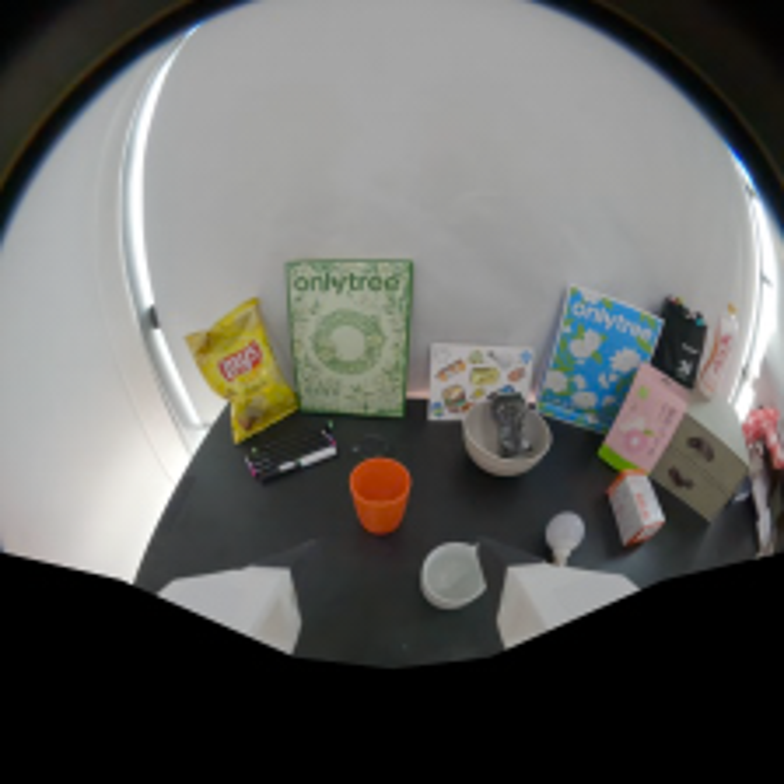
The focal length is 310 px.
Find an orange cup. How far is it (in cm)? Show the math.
Location: (379, 495)
Endpoints: (355, 497), (407, 497)
Size in pixels = 407 - 355 = 52 px
Physical size ≈ 7.2 cm
Distance from the camera = focal length × physical size / size in pixels = 310 × 7.2 / 52 = 42.9 cm
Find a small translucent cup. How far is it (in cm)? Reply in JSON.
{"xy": [449, 575], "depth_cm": 32.4}
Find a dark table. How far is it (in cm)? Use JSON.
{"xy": [211, 526], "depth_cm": 36.9}
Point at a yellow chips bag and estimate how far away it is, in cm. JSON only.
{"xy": [243, 369], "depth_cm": 49.2}
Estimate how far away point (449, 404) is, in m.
0.575
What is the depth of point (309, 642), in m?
0.253
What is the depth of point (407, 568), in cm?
34.6
